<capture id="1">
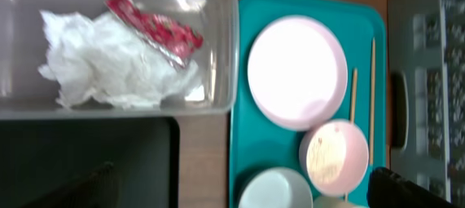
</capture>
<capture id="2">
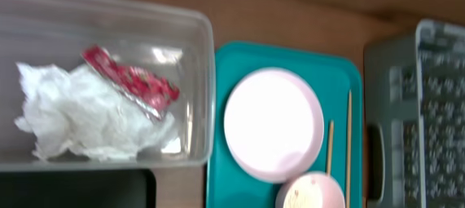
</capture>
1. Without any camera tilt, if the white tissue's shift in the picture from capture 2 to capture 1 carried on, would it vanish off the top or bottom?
top
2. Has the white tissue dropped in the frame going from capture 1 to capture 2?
yes
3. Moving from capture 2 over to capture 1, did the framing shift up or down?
down
